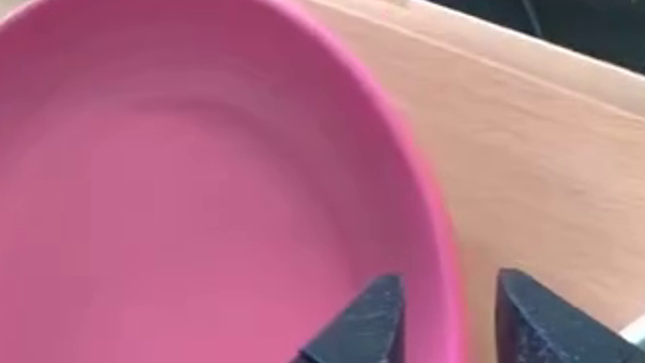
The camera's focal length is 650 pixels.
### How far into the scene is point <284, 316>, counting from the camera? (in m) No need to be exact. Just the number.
0.19

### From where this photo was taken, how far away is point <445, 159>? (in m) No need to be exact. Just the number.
0.18

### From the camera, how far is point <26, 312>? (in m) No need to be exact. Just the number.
0.22

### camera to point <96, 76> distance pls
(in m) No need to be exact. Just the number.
0.20

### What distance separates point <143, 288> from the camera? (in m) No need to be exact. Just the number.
0.21

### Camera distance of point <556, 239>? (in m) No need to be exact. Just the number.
0.17

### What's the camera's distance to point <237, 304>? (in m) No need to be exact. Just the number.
0.19

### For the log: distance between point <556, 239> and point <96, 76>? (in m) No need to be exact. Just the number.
0.14

